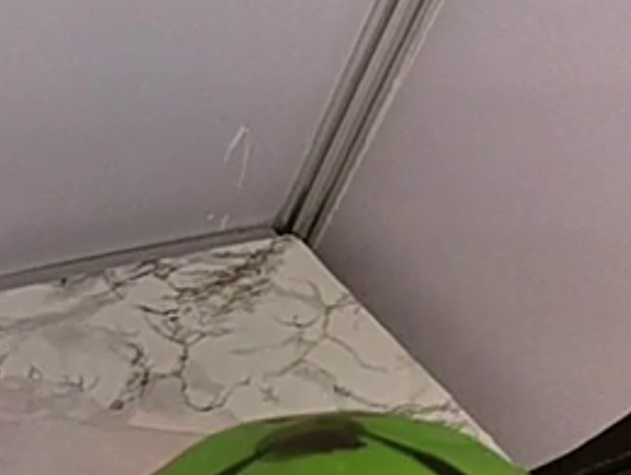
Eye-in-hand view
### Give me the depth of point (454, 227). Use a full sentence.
Looking through the camera, point (454, 227) is about 26.5 inches away.

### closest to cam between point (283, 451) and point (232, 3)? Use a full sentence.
Of point (283, 451) and point (232, 3), the one in front from the camera's view is point (283, 451).

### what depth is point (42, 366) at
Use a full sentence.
By my estimate, point (42, 366) is 19.8 inches from the camera.

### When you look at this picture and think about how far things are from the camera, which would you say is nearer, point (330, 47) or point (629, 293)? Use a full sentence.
Point (330, 47) and point (629, 293) differ in depth, and the closer of them is point (629, 293).

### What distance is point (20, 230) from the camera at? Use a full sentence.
Along the camera's viewing axis, point (20, 230) is 22.0 inches out.

